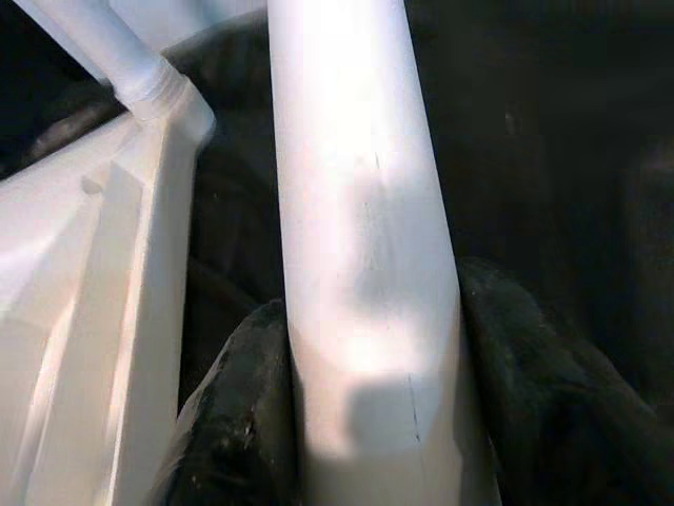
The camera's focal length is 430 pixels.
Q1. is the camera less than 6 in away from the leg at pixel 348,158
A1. yes

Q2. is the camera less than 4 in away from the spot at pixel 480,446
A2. yes

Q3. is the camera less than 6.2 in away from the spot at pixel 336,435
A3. yes

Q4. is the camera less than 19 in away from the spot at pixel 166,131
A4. yes

